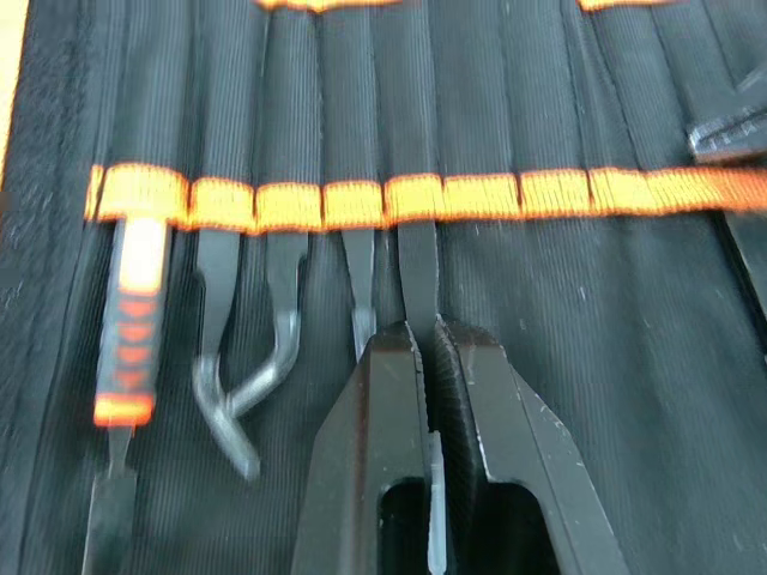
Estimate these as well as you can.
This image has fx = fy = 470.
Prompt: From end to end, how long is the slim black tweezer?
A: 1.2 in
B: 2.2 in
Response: A

